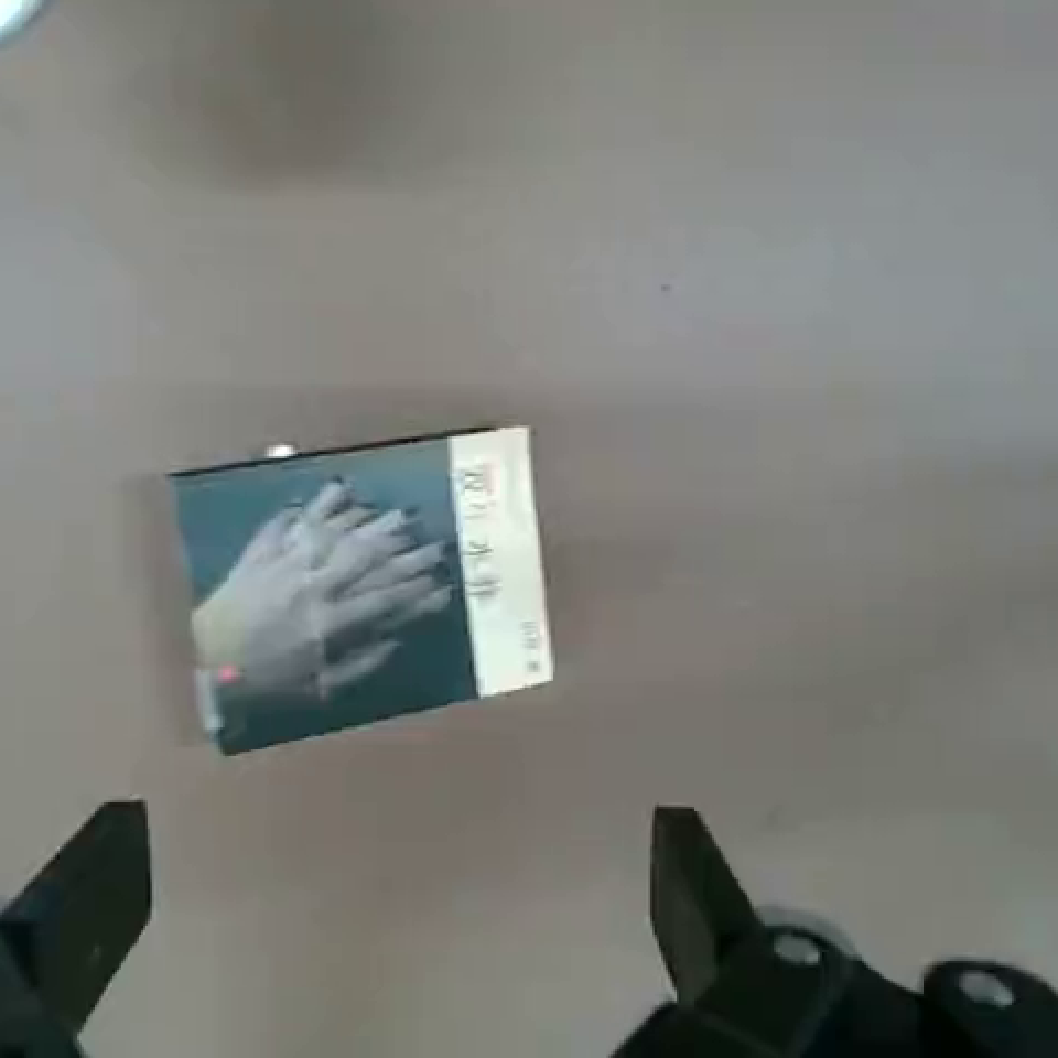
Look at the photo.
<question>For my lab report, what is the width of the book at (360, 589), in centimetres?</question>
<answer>The physical width of the book at (360, 589) comes out to 21.0 centimetres.</answer>
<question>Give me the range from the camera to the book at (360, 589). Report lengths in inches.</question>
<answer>The book at (360, 589) has a depth from the camera of 19.7 inches.</answer>
